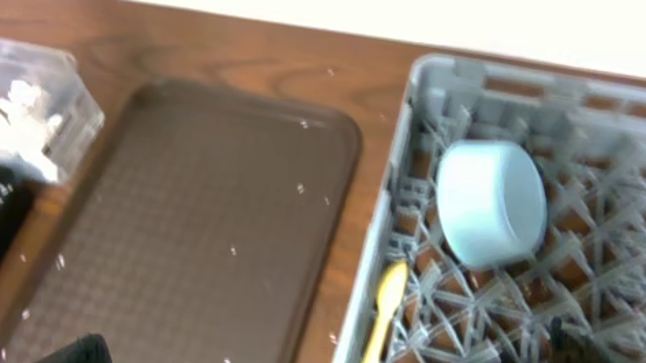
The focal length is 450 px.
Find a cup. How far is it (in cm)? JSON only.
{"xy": [490, 184], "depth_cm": 35.7}
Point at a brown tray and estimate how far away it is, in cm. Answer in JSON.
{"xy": [183, 272], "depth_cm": 46.6}
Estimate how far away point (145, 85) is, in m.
0.567
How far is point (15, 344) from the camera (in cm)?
44.6
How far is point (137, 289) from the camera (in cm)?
46.2
